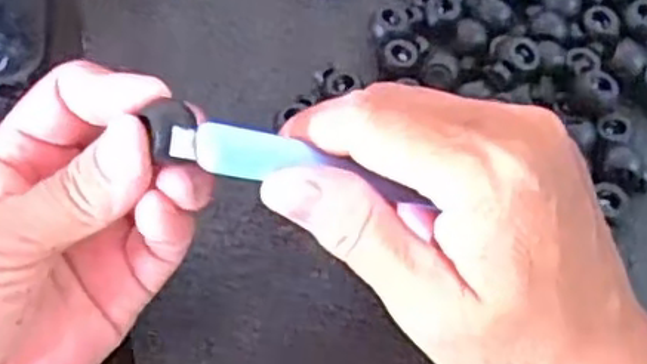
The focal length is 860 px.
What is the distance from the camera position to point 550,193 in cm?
23.3

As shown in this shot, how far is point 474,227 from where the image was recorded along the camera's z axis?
0.234m

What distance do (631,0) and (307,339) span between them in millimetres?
199

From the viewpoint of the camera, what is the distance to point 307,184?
235 millimetres

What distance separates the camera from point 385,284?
0.239 metres

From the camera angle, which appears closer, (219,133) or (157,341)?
(219,133)

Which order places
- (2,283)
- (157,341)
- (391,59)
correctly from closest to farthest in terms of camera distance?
(2,283) < (157,341) < (391,59)

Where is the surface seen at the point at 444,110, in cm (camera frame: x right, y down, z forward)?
(3.4, -2.0, 24.1)

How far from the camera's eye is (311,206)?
23.7cm

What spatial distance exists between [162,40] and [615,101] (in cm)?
18.8

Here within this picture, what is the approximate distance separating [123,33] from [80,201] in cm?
15.0

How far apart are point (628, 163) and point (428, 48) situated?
3.60 inches

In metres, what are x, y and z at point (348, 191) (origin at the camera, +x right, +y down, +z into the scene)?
(0.007, 0.003, 0.237)

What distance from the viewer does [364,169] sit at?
24.2cm

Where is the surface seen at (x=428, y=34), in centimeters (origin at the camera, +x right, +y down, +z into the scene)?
(4.4, -6.2, 36.0)

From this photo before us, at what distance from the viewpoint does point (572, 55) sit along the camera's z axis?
0.351 m

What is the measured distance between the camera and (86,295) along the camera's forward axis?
0.868ft

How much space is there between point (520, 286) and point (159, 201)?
10.0 cm

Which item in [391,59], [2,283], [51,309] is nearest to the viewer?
[2,283]

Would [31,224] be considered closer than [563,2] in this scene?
Yes

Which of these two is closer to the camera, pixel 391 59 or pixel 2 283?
pixel 2 283

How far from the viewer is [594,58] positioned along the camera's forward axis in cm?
35.0

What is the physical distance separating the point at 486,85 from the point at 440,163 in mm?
116
